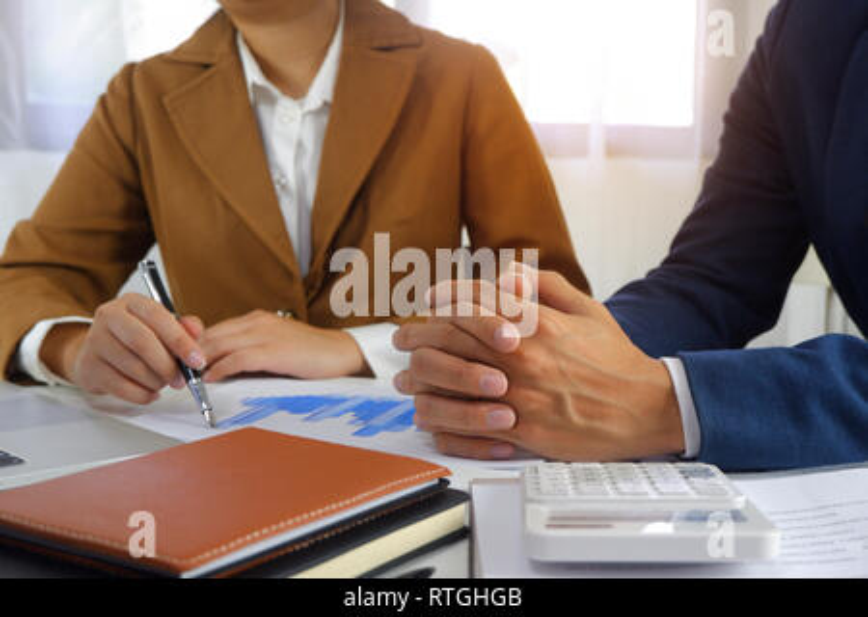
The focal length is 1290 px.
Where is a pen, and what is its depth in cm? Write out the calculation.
Location: (186, 371)
Edge pixels: (145, 261), (213, 427)
Span in pixels = sqrt((213 - 145)**2 + (427 - 261)**2) = 179 px
Actual span ~ 13.8 cm
Depth = focal length * actual span / span in pixels = 1290 * 13.8 / 179 = 99.5 cm
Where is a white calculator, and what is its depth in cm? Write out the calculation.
Location: (641, 513)
Edge pixels: (523, 506), (776, 529)
Span in pixels = sqrt((776 - 523)**2 + (529 - 506)**2) = 254 px
Actual span ~ 13.2 cm
Depth = focal length * actual span / span in pixels = 1290 * 13.2 / 254 = 67.0 cm
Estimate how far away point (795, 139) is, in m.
1.092
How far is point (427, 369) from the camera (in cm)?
86.1
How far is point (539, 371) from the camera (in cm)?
84.1
